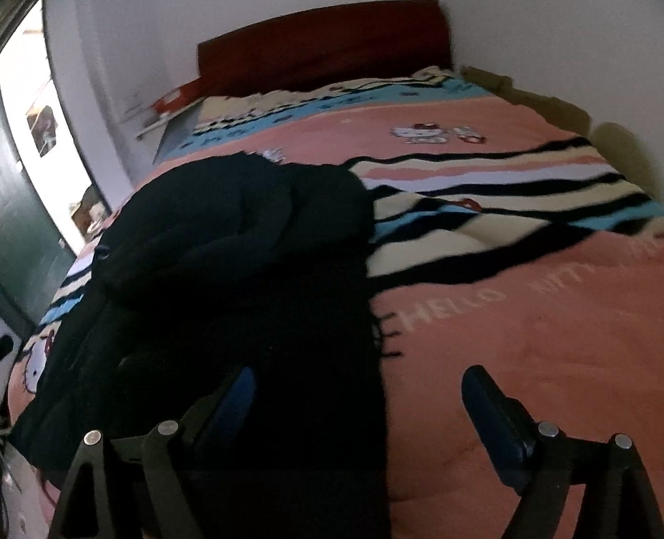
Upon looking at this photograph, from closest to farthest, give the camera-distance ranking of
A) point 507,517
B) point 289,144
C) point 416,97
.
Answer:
point 507,517 < point 289,144 < point 416,97

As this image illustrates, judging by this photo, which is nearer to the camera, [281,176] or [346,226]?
[346,226]

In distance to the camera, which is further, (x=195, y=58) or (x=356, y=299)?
(x=195, y=58)

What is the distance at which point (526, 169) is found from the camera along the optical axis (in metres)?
0.468

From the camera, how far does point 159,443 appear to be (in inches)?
2.32

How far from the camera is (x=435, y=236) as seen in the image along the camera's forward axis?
1.090ft

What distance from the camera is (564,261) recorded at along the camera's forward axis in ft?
0.864

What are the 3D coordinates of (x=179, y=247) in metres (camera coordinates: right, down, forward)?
(-0.174, -0.027, 0.305)

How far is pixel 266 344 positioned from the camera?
0.243 m

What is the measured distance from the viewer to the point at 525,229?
0.281 metres

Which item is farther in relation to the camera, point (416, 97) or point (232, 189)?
point (416, 97)

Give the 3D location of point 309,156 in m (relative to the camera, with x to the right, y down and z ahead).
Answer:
(-0.062, -0.291, 0.719)

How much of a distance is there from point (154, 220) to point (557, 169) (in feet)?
2.262

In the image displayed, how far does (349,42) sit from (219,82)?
0.777m

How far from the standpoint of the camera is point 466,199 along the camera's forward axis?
0.419m

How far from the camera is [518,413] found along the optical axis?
0.221 feet

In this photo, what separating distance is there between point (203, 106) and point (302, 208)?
165.1 centimetres

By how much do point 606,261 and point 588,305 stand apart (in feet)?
0.263

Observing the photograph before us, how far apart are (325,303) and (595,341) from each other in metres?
0.254

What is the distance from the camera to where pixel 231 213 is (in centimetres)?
31.3

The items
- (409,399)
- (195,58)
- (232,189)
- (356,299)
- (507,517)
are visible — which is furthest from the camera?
(195,58)

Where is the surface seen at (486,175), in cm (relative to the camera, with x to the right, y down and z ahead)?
(28.5, -18.2, 48.0)

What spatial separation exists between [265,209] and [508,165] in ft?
1.604
